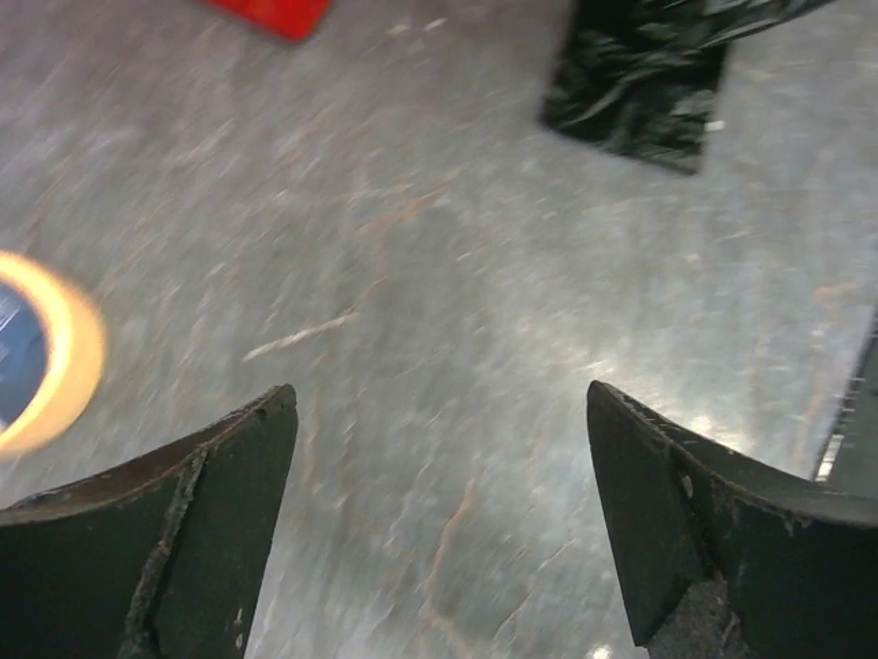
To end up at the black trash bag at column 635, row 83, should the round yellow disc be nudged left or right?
Right

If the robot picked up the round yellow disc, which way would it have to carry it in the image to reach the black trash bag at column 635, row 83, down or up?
Up

